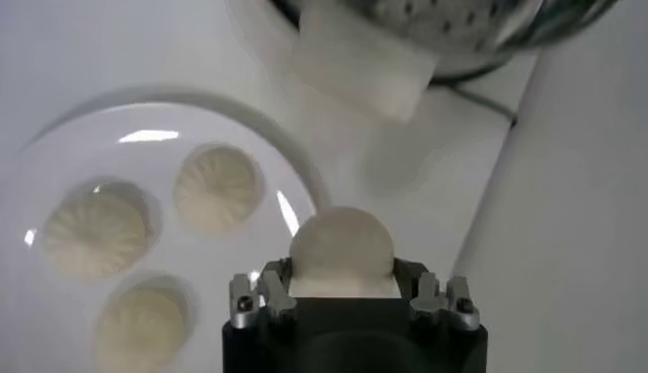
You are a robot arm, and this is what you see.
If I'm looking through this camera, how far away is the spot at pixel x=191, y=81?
35.9cm
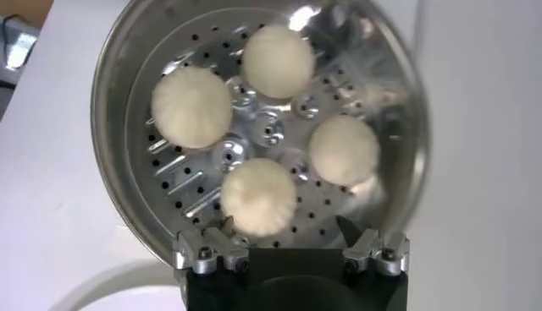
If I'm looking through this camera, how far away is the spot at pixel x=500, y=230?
55.8cm
